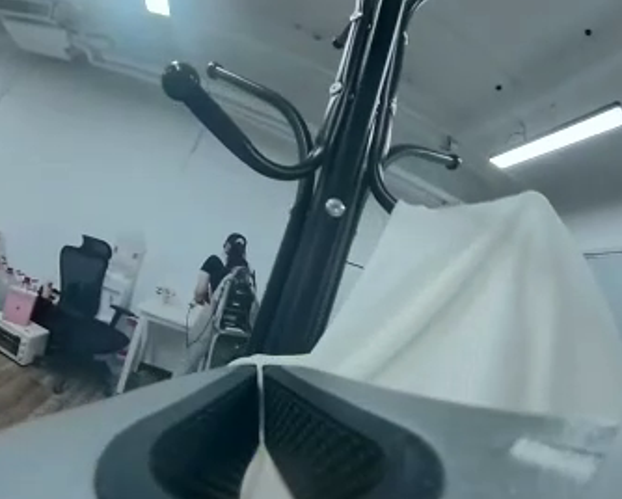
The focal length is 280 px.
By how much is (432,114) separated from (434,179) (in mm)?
730

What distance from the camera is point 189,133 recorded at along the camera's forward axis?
8.311ft

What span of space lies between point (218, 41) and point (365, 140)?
2.826m

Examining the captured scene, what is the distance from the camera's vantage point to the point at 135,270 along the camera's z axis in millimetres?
2228

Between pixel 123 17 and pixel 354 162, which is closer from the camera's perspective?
pixel 354 162

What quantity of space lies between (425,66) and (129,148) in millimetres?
3022

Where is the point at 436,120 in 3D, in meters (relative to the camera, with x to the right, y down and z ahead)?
(1.479, -1.441, 2.977)

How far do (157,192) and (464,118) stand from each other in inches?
132.09

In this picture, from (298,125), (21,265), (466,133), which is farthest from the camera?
(466,133)

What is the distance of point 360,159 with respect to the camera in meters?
0.188

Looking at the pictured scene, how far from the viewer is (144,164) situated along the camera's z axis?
7.714 ft

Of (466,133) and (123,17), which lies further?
(466,133)

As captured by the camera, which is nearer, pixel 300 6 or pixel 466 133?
pixel 300 6

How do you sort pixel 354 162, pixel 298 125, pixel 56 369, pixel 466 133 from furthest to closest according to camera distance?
pixel 466 133 > pixel 56 369 > pixel 298 125 > pixel 354 162

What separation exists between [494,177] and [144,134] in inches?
156.75

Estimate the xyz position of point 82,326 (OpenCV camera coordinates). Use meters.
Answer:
(-1.691, 0.629, 1.660)

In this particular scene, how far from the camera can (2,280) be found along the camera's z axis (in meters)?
1.558

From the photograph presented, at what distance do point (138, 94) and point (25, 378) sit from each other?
284.8 centimetres

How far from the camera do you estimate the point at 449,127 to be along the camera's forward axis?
302.5 cm

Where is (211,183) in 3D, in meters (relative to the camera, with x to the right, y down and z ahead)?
(-0.974, -0.656, 2.593)

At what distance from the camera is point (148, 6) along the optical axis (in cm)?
131.5

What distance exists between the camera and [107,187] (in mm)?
2202

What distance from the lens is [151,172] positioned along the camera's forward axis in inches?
93.62
